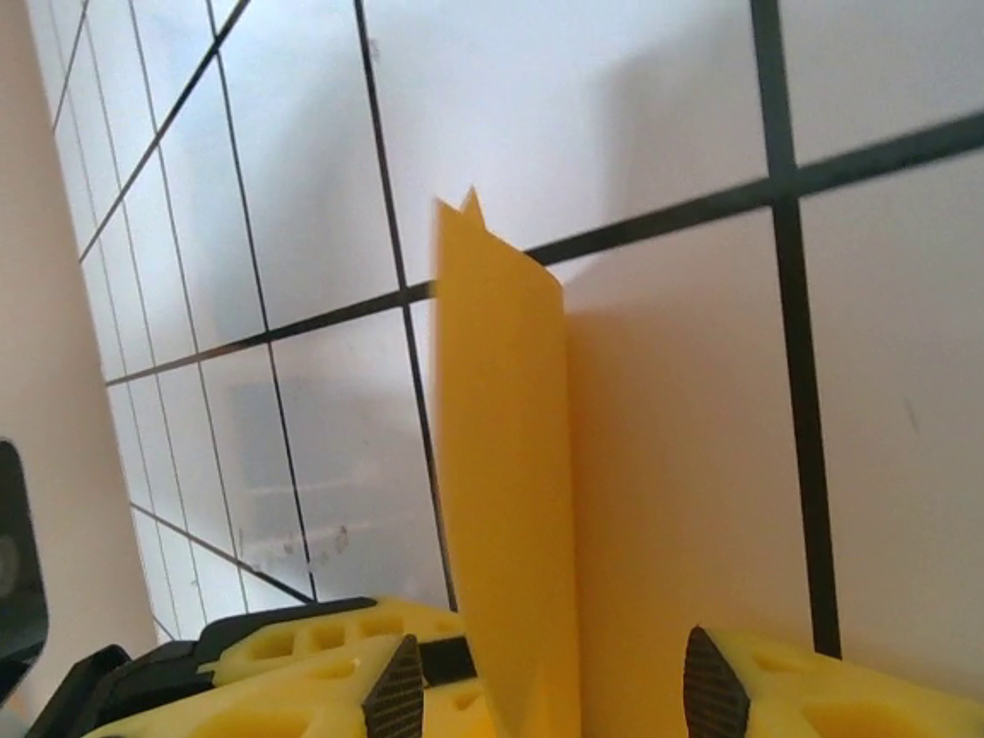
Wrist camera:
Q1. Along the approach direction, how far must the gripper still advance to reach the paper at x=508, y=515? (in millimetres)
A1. 15

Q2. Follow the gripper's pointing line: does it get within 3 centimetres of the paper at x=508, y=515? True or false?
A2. True

